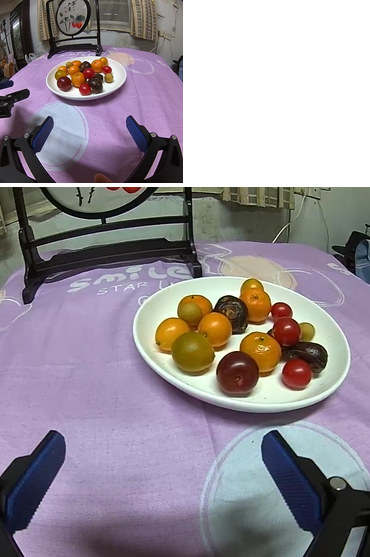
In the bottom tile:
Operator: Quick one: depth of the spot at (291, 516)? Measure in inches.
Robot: 5.8
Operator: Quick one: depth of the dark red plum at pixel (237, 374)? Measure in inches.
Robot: 8.0
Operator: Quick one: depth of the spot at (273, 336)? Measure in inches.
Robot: 9.4
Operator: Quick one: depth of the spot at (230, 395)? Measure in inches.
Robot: 8.7
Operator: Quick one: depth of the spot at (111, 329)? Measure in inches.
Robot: 12.0
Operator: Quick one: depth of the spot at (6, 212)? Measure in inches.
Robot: 28.3
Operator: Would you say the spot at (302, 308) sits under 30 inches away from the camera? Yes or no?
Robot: yes
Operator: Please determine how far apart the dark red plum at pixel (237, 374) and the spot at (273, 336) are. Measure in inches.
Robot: 2.8
